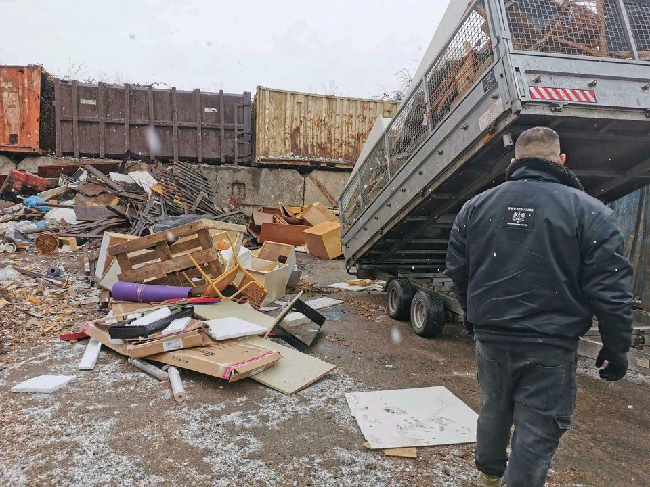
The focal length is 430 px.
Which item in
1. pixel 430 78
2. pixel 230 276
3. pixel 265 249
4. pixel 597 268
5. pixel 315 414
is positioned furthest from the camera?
pixel 265 249

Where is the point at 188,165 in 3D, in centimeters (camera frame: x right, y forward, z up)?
(-359, 1142, 206)

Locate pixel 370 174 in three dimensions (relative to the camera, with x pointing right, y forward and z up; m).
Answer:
(0.58, 5.51, 0.88)

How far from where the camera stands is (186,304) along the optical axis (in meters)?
4.57

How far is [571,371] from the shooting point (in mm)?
1812

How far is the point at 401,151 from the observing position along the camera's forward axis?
4.65m

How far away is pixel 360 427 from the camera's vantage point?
2.86m

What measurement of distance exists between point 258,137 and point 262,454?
1019 centimetres

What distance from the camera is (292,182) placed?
12.0 metres

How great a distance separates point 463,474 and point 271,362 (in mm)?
1684

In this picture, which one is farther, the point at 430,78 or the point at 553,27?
the point at 430,78

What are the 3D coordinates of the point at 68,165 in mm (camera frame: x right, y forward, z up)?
(-6459, 10898, 1966)

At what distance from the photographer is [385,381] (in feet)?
12.0

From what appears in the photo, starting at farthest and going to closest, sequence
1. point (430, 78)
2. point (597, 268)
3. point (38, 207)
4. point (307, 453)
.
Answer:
1. point (38, 207)
2. point (430, 78)
3. point (307, 453)
4. point (597, 268)

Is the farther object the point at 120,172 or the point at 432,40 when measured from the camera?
the point at 120,172

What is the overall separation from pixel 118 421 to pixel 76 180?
9.20m

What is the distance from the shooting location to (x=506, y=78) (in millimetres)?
2828

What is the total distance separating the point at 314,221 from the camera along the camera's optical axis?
10.2 meters

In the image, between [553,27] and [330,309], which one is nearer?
[553,27]

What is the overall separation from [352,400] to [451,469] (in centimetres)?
92

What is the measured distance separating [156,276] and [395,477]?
3.77 m

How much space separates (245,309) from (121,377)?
1.60m

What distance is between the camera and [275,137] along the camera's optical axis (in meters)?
11.9
